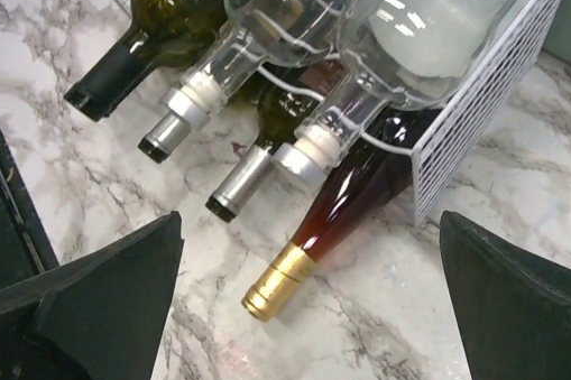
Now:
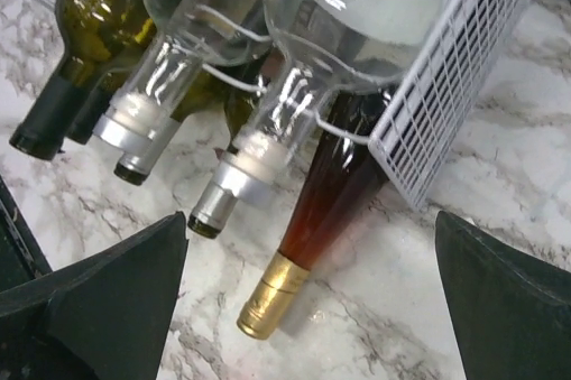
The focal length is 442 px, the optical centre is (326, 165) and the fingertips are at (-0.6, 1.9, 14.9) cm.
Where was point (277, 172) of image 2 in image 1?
[331, 160]
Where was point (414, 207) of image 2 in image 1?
[416, 222]
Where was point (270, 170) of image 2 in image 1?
[326, 158]
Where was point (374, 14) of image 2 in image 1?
[427, 47]
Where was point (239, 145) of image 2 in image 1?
[301, 132]
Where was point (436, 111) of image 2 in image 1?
[458, 138]
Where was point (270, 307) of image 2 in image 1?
[277, 291]
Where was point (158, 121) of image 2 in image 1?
[219, 102]
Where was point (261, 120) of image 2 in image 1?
[323, 114]
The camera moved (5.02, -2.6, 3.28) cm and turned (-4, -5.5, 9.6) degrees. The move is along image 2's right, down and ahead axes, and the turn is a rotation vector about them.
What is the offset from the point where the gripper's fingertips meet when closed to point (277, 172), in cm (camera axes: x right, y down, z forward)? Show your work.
Same point in image 1: (331, 160)
Lens distortion: small
Corrected for the turn = (331, 160) rotated by (4, 5.5, -9.6) degrees = (370, 125)
Parallax in x = 370 - 277 = 93 px
Pixels from centre = 370 - 326 = 44 px
Depth = (focal length * move right - pixels from centre * move ahead) / parallax = (442 * 5.02 - 44 * 3.28) / 93 = (2218.84 - 144.32) / 93 = 2074.52 / 93 = 22.3 cm
Right of the camera = (x - centre x) * depth / focal length = (277 - 326) * 22.3 / 442 = -2.5 cm
Down from the camera = (y - centre y) * depth / focal length = (172 - 165) * 22.3 / 442 = 0.4 cm
From the fingertips = (right, down, depth) - fingertips = (-2.5, 0.4, 22.3) - (-0.6, 1.9, 14.9) = (-1.9, -1.5, 7.4) cm
If I closed now, would that point be between the fingertips? no
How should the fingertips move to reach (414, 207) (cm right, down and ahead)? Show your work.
Same point in image 1: (416, 222)
Lens distortion: small
Corrected for the turn = (416, 222) rotated by (4, 5.5, -9.6) degrees = (466, 172)
Parallax in x = 466 - 414 = 52 px
Pixels from centre = 466 - 326 = 140 px
Depth = (focal length * move right - pixels from centre * move ahead) / parallax = (442 * 5.02 - 140 * 3.28) / 52 = (2218.84 - 459.2) / 52 = 1759.64 / 52 = 33.8 cm
Right of the camera = (x - centre x) * depth / focal length = (414 - 326) * 33.8 / 442 = 6.7 cm
Down from the camera = (y - centre y) * depth / focal length = (207 - 165) * 33.8 / 442 = 3.2 cm
From the fingertips = (right, down, depth) - fingertips = (6.7, 3.2, 33.8) - (-0.6, 1.9, 14.9) = (7.3, 1.3, 18.9) cm
If I closed now, would that point be between the fingertips? no
